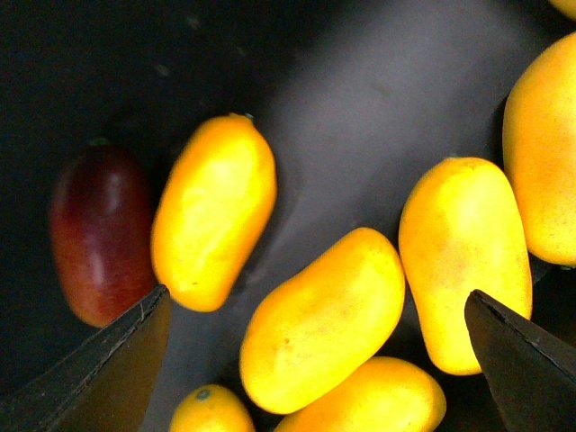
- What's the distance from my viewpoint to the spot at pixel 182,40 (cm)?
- Roughly 23.5 centimetres
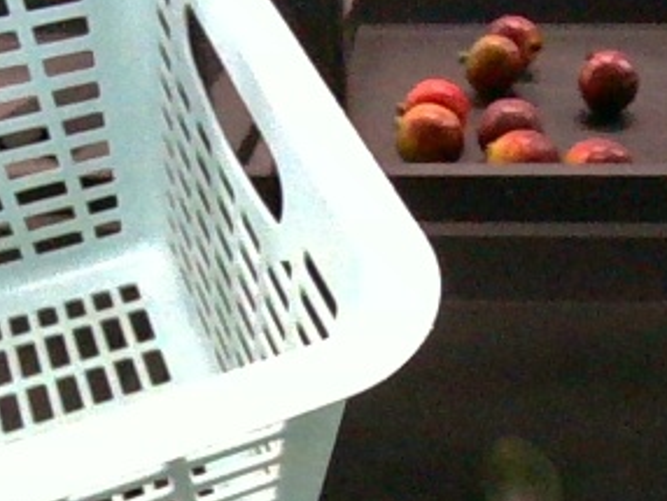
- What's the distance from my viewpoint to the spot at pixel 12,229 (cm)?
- Roughly 46.1 centimetres
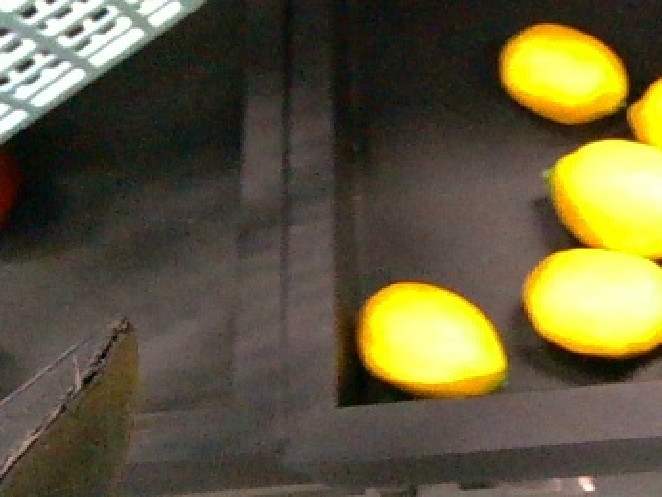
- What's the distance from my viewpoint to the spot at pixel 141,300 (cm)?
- Roughly 47.5 centimetres
